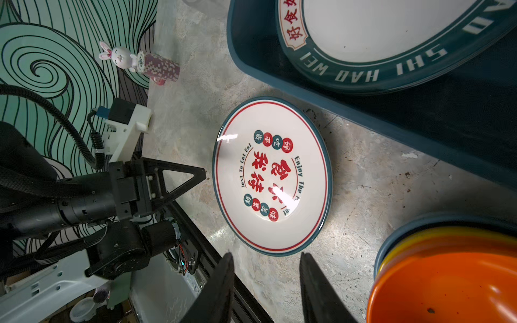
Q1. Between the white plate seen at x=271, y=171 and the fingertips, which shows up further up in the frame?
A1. The white plate seen at x=271, y=171 is further up in the frame.

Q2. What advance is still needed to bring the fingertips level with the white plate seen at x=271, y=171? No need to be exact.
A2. Close to 16 centimeters.

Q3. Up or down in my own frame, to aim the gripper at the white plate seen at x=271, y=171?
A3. In the gripper's own frame, pointing straight at the white plate seen at x=271, y=171 requires the gripper to move down.

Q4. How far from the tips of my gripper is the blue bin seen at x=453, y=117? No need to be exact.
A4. The fingertips are 18 centimeters from the blue bin seen at x=453, y=117.

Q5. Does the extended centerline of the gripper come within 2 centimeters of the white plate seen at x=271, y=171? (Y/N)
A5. N

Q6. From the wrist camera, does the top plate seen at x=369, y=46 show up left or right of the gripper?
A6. Confirmed: right.

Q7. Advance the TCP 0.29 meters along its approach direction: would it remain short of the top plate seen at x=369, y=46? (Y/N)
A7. N

